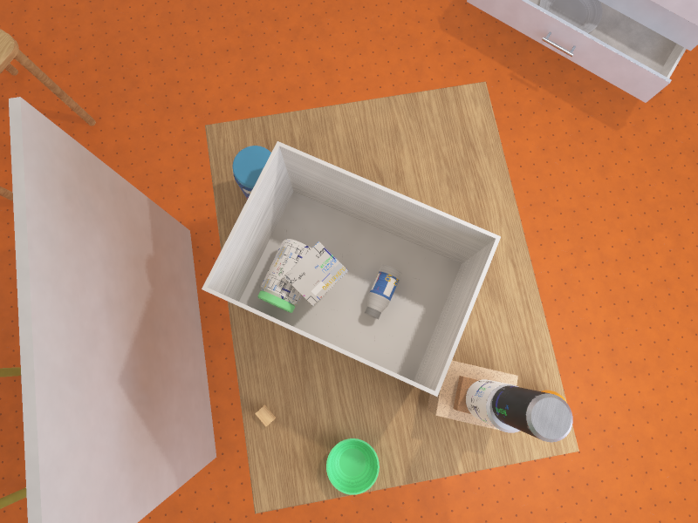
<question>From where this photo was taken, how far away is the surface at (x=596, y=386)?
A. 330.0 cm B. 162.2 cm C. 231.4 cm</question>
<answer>B.</answer>
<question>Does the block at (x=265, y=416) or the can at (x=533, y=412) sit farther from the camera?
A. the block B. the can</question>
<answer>A.</answer>
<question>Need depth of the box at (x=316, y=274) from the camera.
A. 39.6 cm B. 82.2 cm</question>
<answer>B.</answer>
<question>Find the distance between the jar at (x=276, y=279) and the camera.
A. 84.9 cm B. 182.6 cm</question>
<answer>A.</answer>
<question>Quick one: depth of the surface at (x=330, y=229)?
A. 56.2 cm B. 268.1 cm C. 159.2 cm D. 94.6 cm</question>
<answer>D.</answer>
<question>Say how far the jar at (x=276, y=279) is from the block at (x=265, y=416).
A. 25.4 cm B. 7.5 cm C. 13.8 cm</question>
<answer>A.</answer>
